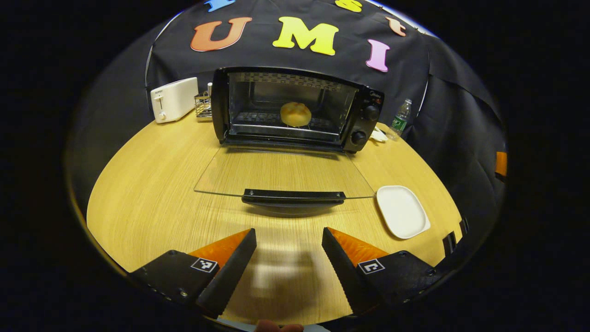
- I'm checking: the electric oven near x=358, y=126 further than 10 cm from the camera? Yes or no?
= yes
- Given 40 cm, is the door handle near x=293, y=197 nearer the camera than that? Yes or no?
= yes
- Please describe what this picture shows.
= A fisheye view shows a gripper's two jaws facing a black toaster oven with its glass door open and a round yellowish item inside, on a light wooden table with a white dish, in front of a dark cloth bearing colourful letters.
- Which is nearer to the camera, would you say: the spot at pixel x=224, y=75 or the spot at pixel x=415, y=136?
= spot at pixel x=224, y=75
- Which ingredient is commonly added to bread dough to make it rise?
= Yeast.
- The spot at pixel x=413, y=128 closer than 37 cm to the lens? Yes or no?
= no
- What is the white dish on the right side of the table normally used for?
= Holding or serving food.
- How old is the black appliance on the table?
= Its age cannot be determined from the photo.
